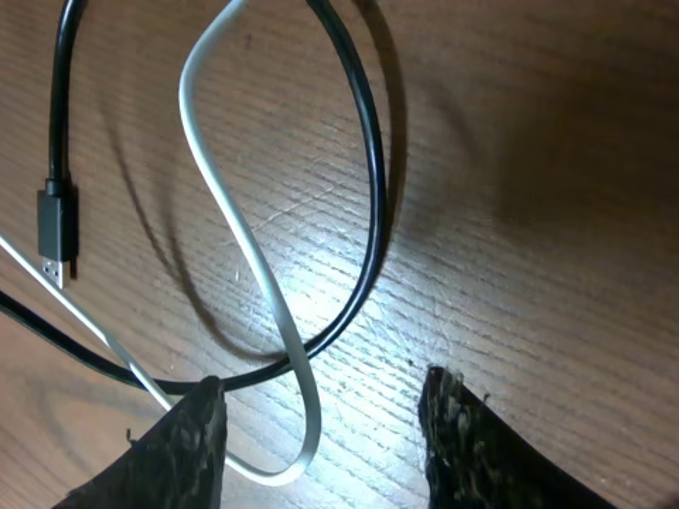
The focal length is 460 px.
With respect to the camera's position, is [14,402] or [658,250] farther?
[14,402]

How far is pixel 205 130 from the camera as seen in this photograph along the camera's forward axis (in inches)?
6.12

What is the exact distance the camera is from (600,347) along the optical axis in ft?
0.43

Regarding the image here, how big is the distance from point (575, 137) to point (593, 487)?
10.2 centimetres

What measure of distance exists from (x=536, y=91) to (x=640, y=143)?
0.093 feet

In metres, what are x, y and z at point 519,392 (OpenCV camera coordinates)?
(0.054, 0.041, 0.141)

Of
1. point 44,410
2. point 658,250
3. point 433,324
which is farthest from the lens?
point 44,410

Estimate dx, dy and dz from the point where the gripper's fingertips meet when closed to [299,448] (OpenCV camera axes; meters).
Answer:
(-0.009, 0.038, 0.075)

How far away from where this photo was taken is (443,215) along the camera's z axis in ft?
0.45

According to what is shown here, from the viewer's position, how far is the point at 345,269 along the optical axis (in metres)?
0.15

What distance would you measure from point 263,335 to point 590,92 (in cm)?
12.4

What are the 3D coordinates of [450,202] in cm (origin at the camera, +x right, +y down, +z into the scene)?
(3.2, -1.5, 13.6)

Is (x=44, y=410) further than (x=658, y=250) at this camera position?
Yes

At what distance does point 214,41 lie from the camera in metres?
0.15

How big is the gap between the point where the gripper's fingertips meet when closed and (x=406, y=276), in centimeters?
6.2

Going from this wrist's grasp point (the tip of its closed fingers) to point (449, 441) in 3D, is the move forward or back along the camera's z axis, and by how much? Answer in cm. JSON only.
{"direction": "back", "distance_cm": 2.2}

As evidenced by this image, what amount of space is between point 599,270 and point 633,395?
37 mm

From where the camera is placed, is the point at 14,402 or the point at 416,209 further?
the point at 14,402

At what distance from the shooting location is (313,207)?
14.9 cm

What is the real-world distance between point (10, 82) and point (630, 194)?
0.735 ft

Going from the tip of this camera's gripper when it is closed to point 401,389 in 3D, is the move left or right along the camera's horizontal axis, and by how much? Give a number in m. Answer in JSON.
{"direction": "right", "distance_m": 0.026}

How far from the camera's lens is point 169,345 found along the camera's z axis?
18.0 centimetres

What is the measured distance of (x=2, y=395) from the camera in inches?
8.75

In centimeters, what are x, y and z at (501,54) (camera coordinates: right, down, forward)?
(4.3, -5.3, 12.4)

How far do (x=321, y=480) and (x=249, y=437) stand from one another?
1.25 inches

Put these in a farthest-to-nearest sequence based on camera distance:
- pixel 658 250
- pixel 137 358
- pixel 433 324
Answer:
pixel 137 358, pixel 433 324, pixel 658 250

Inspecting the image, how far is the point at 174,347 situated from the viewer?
0.18 meters
